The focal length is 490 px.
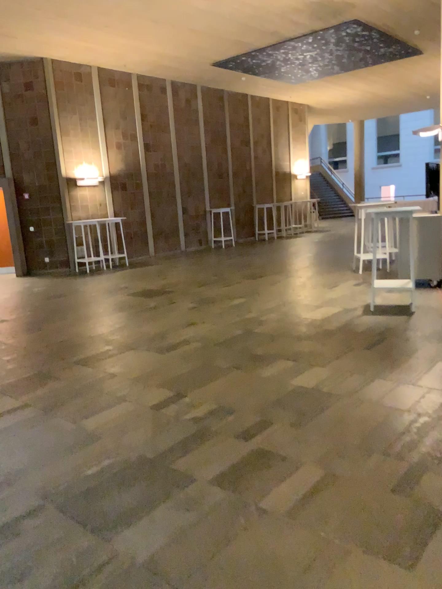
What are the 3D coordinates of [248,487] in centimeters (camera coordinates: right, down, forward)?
(14, 101, 248)

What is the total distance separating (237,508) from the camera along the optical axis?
2318mm

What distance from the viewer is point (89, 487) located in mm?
2547

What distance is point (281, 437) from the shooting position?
2.96 m

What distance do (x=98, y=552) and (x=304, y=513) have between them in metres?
0.92

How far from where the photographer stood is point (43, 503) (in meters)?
2.44

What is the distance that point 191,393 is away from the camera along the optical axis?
3.70 m

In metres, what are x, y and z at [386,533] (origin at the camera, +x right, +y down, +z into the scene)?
(0.71, 1.04, 2.08)

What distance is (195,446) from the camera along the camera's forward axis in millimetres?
2916

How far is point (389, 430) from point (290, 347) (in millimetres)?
1742

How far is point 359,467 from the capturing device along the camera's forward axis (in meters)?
2.58

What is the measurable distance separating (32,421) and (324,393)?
2083 millimetres

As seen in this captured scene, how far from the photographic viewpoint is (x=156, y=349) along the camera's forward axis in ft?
15.8

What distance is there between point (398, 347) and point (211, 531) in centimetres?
282

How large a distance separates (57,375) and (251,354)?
1732 millimetres

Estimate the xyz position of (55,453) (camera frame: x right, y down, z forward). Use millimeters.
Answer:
(-988, 992, 2934)

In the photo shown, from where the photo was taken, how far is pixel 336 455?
2.71m
